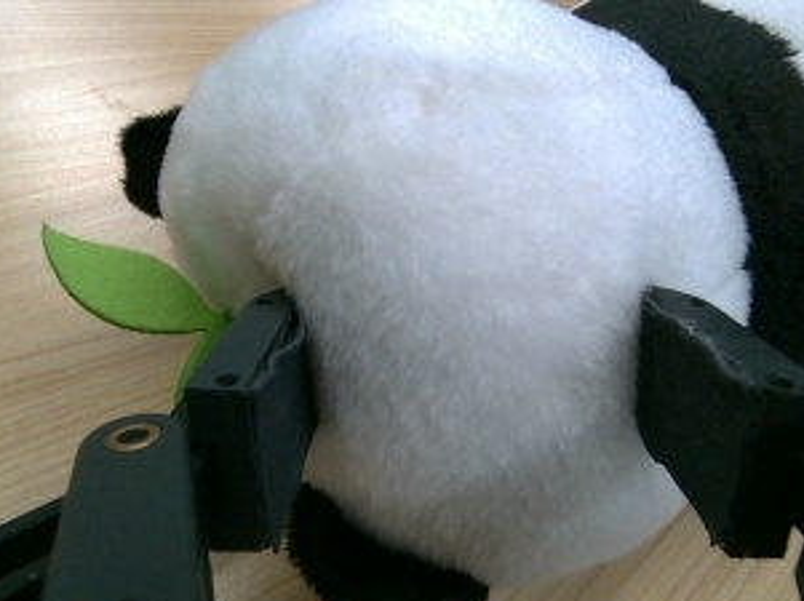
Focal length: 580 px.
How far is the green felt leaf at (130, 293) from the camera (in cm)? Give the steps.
Physical size ~ 2.5 cm
Opposite edges: (105, 319), (162, 263)
Apparent size = sqrt((162 - 105)**2 + (319 - 263)**2) = 80 px
Distance = focal length * physical size / apparent size = 580 * 2.5 / 80 = 18.1 cm
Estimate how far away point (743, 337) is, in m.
0.077
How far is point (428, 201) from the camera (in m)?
0.096
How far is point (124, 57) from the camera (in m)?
0.253
